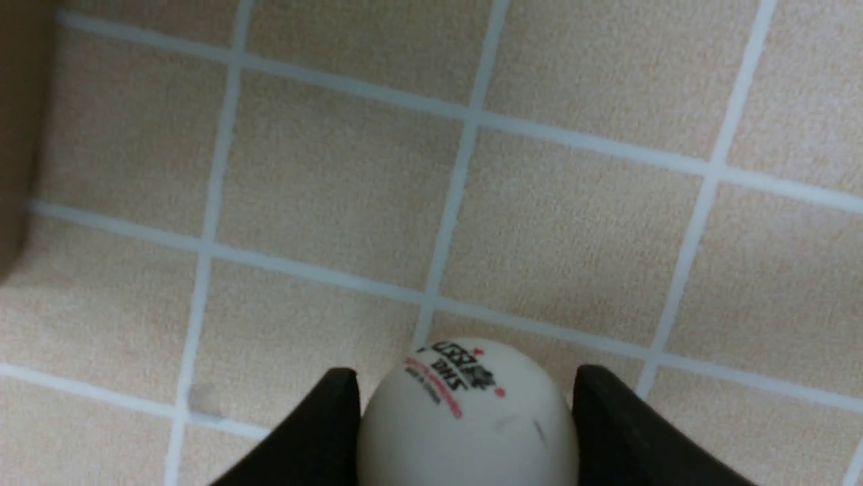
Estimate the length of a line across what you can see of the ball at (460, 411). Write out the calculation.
True size ≈ 3.4 cm
Endpoints: (365, 411), (570, 411)
Apparent size = 570 − 365 = 205 px
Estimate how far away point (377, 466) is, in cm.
9.2
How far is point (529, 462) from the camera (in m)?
0.089
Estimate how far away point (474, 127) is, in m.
0.117
